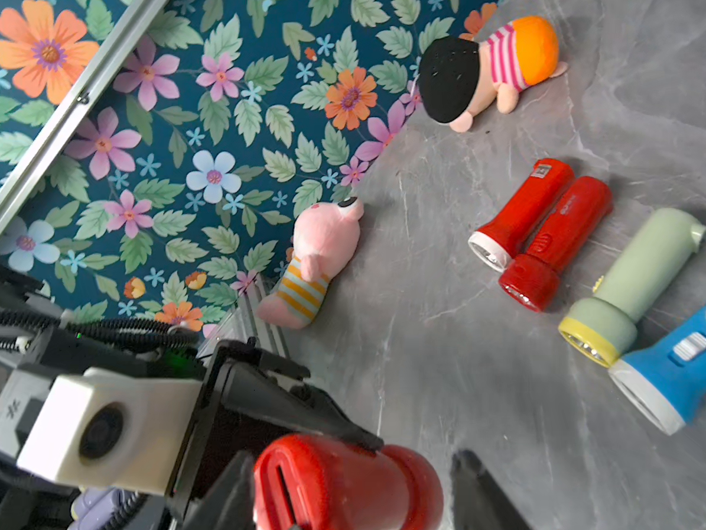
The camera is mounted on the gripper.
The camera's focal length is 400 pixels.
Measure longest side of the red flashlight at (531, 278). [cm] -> It comes to about 12.2 cm.
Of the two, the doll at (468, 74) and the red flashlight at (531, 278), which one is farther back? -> The farther one is the doll.
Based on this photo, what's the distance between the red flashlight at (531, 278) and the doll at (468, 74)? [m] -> Close to 0.269 m.
